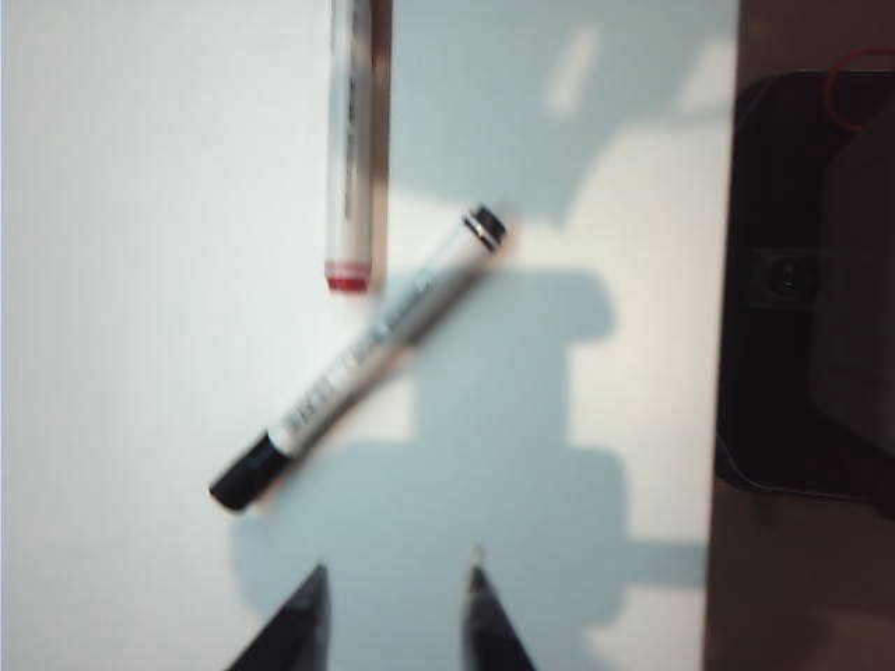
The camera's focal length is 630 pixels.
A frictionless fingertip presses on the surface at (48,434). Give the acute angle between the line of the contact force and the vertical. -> about 0°
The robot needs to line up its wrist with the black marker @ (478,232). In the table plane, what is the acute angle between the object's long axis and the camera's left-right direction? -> about 46°
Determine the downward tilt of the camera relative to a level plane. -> about 78°
